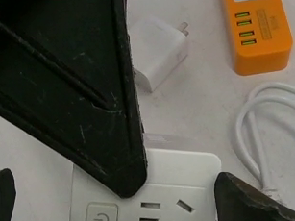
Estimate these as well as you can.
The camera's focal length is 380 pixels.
The depth of the point at (107,73) is 5.2 inches.
Of the pair the point at (141,138) and the white charger at (159,52), the one farther out is the white charger at (159,52).
The point at (41,40) appears at a camera distance of 5.0 inches.
From the viewpoint, the point at (133,192) is farther than the point at (259,209) by approximately 1.5 inches.
The estimated distance from the white charger at (159,52) to the point at (107,73) is 8.8 inches.
Going straight from the point at (133,192) to the point at (41,40) covers 2.5 inches.
The distance from the camera to the point at (255,134) is 12.7 inches.
The camera is separated from the point at (177,29) by 14.9 inches.
